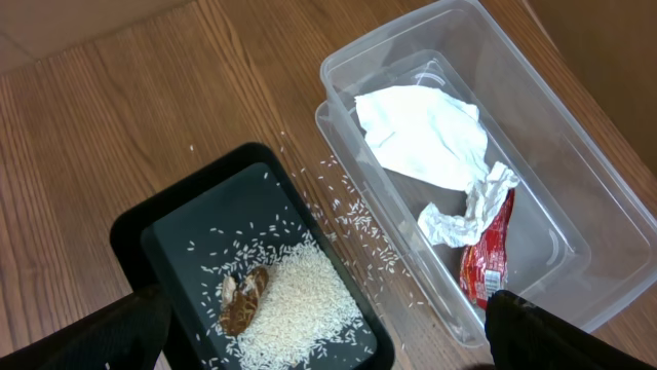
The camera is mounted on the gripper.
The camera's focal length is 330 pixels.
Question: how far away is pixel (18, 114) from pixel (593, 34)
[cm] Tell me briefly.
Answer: About 72.2 cm.

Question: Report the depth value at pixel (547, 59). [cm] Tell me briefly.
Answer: Close to 45.7 cm.

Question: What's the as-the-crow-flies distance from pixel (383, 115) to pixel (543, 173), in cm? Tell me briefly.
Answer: Estimated: 20.2 cm.

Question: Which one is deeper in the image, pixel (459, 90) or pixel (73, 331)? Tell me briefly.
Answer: Probably pixel (459, 90).

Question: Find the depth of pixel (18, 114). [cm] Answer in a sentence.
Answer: I'd estimate 40.4 cm.

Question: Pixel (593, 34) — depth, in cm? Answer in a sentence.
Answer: That's 41.7 cm.

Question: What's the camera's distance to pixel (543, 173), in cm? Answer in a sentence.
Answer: Pixel (543, 173) sits about 39.3 cm away.

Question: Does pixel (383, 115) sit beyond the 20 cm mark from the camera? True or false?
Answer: true

